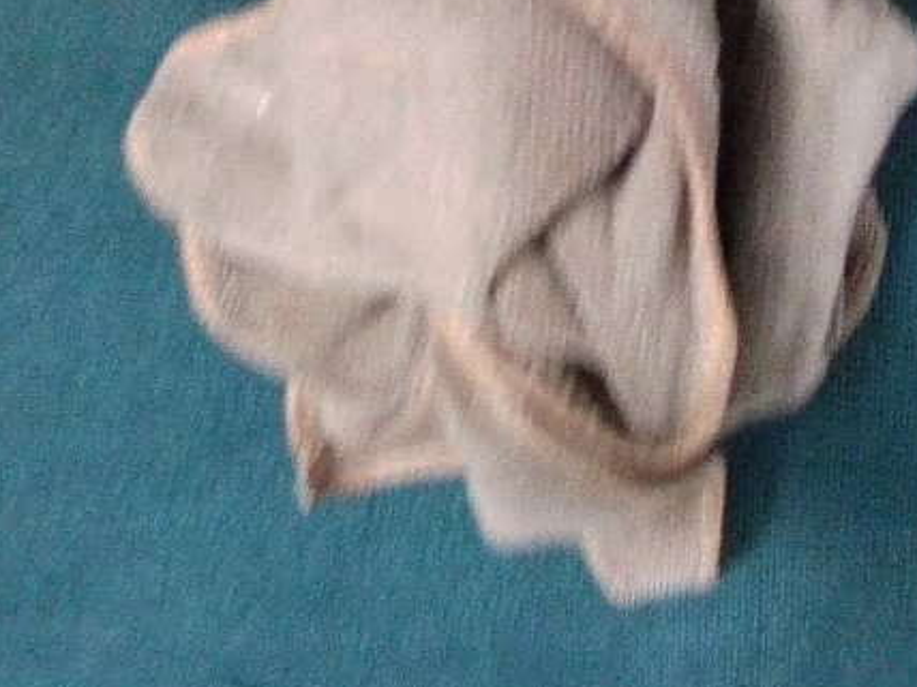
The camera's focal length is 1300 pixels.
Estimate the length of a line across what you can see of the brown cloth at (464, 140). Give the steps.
Actual size: about 13.4 cm
Edges: (176, 46), (876, 276)
Apparent size = sqrt((876 - 176)^2 + (276 - 46)^2) = 737 px
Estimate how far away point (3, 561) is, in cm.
28.8
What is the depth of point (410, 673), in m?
0.292
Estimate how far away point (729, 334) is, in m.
0.183
